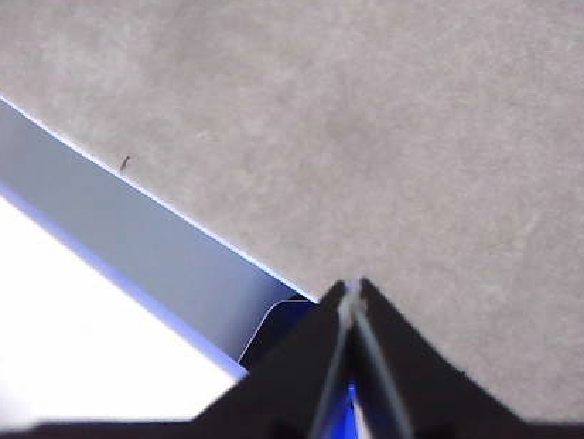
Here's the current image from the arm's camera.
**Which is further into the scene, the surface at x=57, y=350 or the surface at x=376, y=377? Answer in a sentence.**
The surface at x=57, y=350 is the farther one.

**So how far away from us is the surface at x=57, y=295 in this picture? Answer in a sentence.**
Its depth is about 14.9 in.

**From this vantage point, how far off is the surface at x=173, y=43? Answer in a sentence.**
It's 14.8 in away.

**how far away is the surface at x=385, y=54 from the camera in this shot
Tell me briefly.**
About 12.5 in.

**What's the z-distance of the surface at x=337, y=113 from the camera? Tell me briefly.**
About 12.8 in from the camera.

